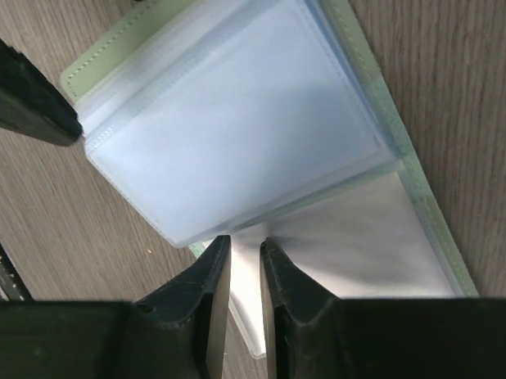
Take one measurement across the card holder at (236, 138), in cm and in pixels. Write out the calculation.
Physical size ≈ 10.1 cm
Edge pixels: (146, 220), (396, 110)
Apparent size = √((396 − 146)² + (220 − 110)²) = 273 px
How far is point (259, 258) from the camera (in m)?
0.149
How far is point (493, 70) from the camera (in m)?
0.099
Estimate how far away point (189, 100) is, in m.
0.114
